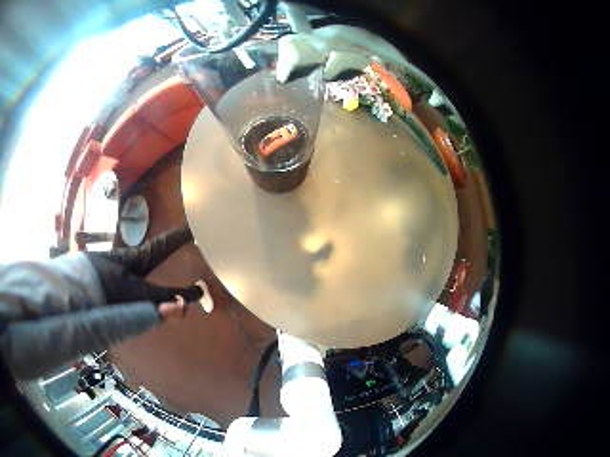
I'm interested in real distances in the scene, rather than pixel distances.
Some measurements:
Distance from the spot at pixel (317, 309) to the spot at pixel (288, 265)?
approx. 11.1 centimeters
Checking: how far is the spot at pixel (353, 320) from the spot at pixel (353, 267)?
approx. 12.0 centimeters
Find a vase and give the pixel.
(279, 149)
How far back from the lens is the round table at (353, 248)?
approx. 23.9 centimeters
